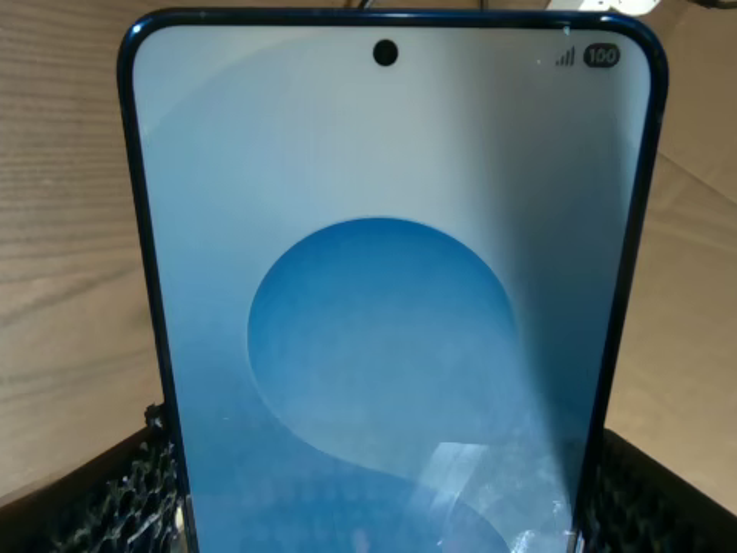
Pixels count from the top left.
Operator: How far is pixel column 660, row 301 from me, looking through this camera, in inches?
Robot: 30.1in
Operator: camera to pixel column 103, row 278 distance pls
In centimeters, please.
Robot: 25.0cm
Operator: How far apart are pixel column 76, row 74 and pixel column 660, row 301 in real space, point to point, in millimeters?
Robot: 822mm
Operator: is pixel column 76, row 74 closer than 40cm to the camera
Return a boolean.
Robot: True
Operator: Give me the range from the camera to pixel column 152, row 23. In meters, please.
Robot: 0.063m
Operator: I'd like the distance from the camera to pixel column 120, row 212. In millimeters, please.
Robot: 229mm
